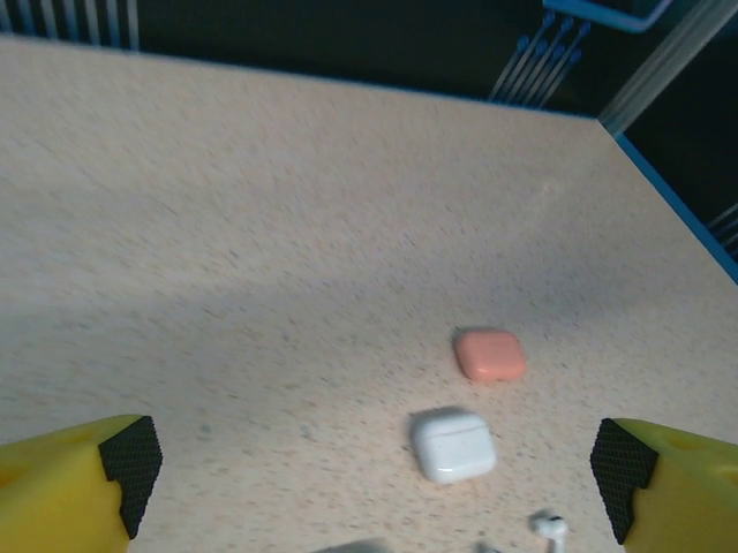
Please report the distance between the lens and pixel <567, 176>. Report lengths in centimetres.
It's 63.3 centimetres away.
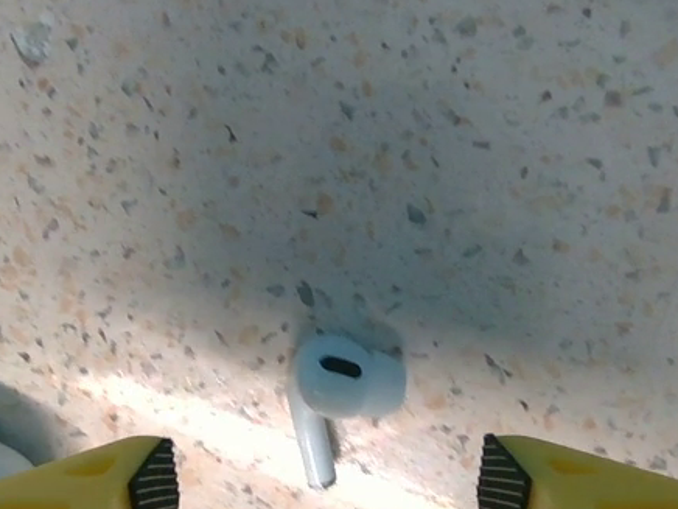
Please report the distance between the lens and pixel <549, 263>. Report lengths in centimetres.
It's 11.6 centimetres away.
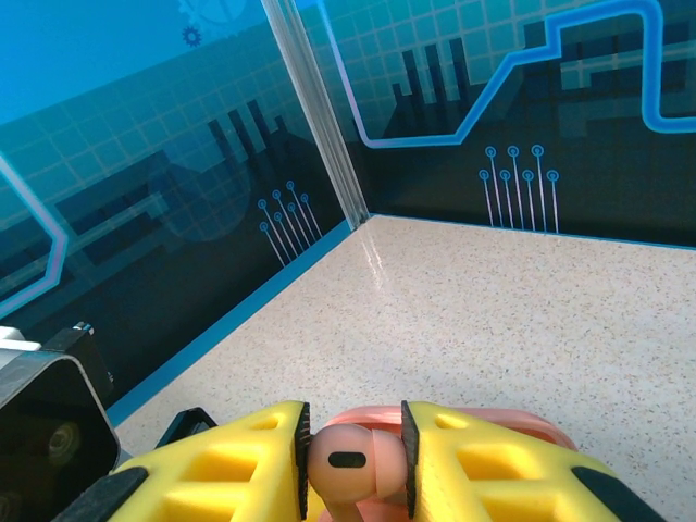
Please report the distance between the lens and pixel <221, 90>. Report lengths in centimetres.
It's 72.1 centimetres away.
